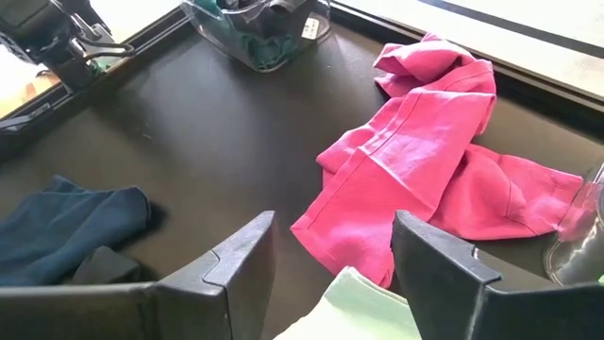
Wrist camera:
How far ahead of your fingertips is the teal towel at pixel <246, 42>, counting only the way the gripper faces, in inches? Just the number.
Answer:
14.8
Does aligning the hand with the teal towel at pixel <246, 42> involve moving right? (yes/no)
Answer:
No.
In camera terms, does the TCP go up or down to point at the teal towel at pixel <246, 42>?
Answer:
up
